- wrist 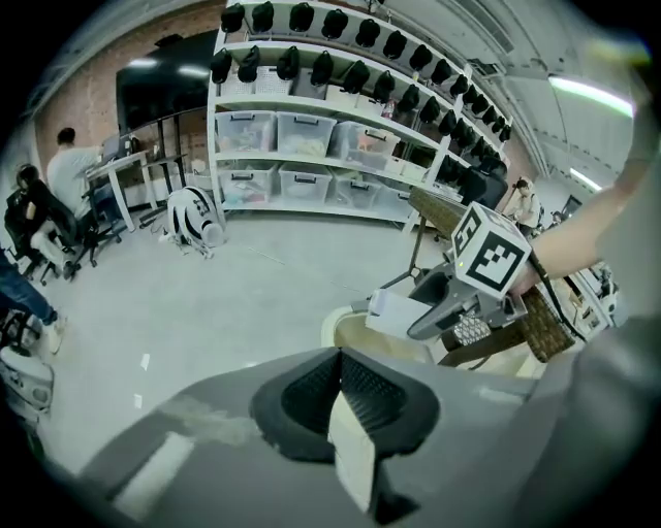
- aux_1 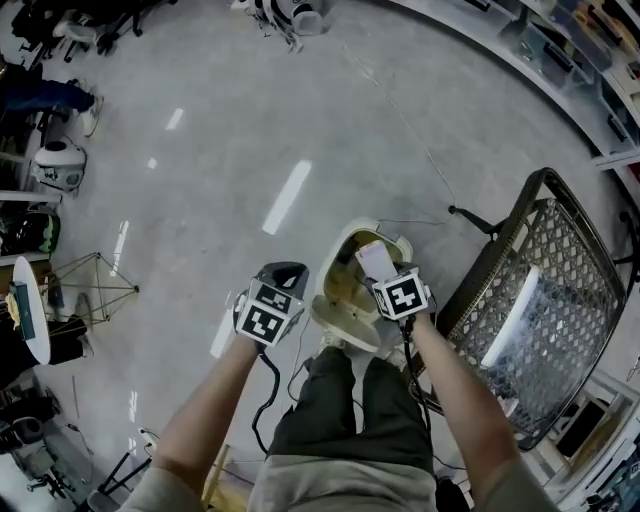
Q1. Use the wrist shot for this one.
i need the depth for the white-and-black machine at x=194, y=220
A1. 0.807 meters

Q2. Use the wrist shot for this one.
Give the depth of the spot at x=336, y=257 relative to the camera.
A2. 1.146 meters

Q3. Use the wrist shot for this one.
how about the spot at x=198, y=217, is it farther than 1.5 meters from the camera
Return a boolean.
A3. False

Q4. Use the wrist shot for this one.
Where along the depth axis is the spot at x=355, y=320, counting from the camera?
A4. 0.373 meters

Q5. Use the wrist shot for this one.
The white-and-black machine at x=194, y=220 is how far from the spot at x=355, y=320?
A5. 1.172 meters

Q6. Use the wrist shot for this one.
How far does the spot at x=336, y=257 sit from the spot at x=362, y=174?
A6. 0.954 meters

